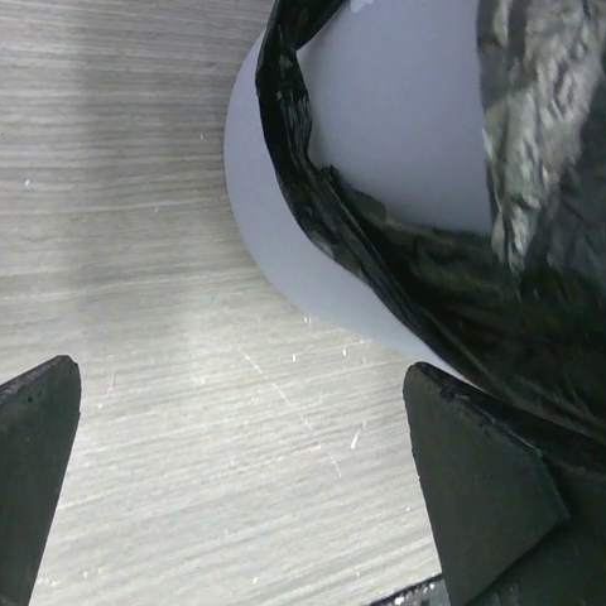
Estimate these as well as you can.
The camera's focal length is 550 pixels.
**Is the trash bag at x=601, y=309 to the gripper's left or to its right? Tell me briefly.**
That's right.

